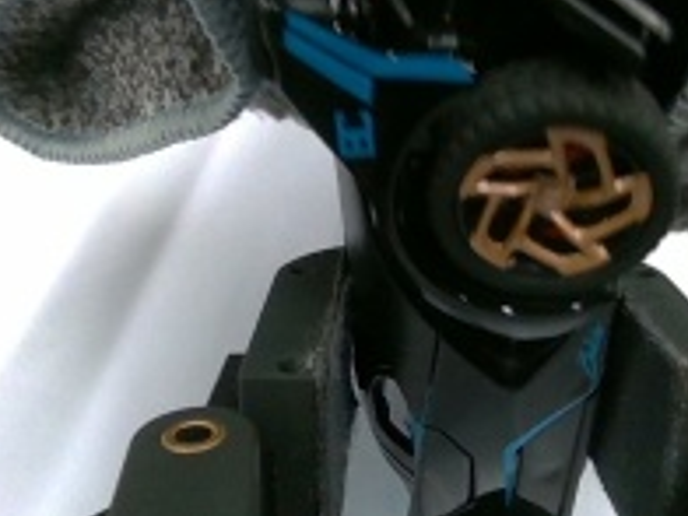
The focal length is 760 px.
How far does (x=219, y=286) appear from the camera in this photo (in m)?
0.221

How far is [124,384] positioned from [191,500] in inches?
5.75

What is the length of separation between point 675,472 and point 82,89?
0.300 ft

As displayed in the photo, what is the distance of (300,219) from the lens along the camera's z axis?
0.237 metres

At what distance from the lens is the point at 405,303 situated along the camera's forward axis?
0.263 ft

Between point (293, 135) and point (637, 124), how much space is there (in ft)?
0.680

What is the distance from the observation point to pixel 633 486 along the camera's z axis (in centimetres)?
8.3

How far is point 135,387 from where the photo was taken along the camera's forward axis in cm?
19.9

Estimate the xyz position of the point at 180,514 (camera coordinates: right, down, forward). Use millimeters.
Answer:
(-12, 20, 60)

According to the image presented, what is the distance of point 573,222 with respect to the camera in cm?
6.7

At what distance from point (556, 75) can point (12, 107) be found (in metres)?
0.080

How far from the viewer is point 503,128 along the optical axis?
0.062 metres

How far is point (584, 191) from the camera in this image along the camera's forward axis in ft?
0.212

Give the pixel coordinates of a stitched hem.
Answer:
[78, 145]

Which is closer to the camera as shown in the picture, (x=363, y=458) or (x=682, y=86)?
(x=682, y=86)

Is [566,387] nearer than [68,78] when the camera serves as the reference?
Yes

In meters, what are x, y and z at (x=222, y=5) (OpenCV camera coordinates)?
(-0.014, -0.029, 0.088)

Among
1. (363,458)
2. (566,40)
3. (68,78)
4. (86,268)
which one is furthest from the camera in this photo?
(86,268)
